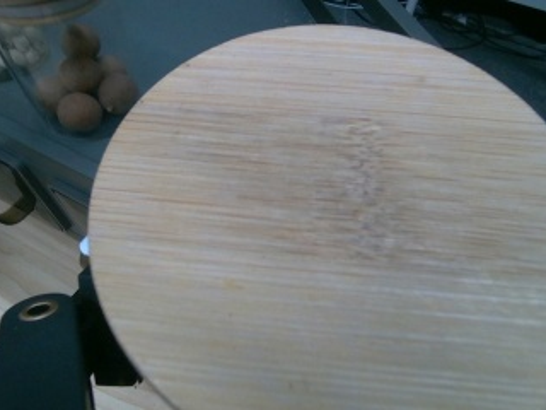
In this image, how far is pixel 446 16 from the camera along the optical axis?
174.0 cm

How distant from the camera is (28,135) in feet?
0.622

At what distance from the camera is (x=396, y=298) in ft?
0.198

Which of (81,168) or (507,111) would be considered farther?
(81,168)

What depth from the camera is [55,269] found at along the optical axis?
29.6cm

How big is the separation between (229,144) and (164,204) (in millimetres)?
16

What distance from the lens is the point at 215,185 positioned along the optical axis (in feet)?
0.222

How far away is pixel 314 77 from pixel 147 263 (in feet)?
0.158

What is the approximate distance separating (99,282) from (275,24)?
28.3 centimetres

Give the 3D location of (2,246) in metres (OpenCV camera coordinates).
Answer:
(-0.227, 0.035, 0.305)

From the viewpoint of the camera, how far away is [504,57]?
162.5 cm

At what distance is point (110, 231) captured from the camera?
6.5 centimetres

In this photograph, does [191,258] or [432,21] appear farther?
[432,21]

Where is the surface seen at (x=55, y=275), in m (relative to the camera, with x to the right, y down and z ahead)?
(-0.175, 0.057, 0.293)

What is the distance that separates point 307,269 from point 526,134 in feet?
0.163

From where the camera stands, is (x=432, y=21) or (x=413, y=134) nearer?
(x=413, y=134)

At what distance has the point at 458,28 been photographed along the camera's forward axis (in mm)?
1732
